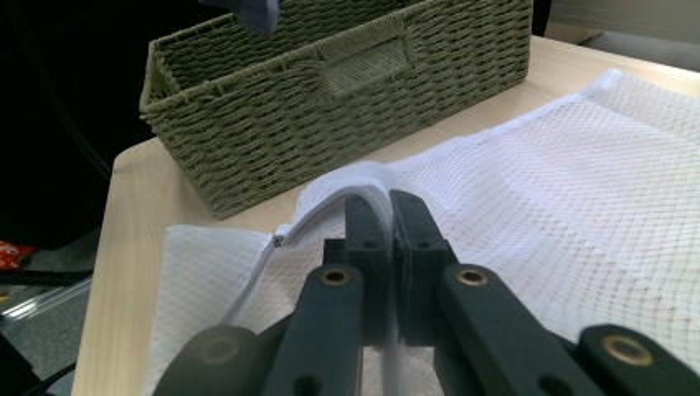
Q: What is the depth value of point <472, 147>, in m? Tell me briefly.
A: Estimated at 0.332m.
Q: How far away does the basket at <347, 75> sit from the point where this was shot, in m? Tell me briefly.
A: The camera is 0.329m from the basket at <347, 75>.
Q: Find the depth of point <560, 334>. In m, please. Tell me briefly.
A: 0.197m or so.
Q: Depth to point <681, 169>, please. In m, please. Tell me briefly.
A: The depth is 0.261m.
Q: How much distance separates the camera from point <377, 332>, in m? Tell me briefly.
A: Depth: 0.086m.
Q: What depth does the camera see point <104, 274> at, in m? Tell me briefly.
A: Close to 0.324m.
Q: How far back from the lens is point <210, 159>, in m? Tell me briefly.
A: Close to 0.312m.
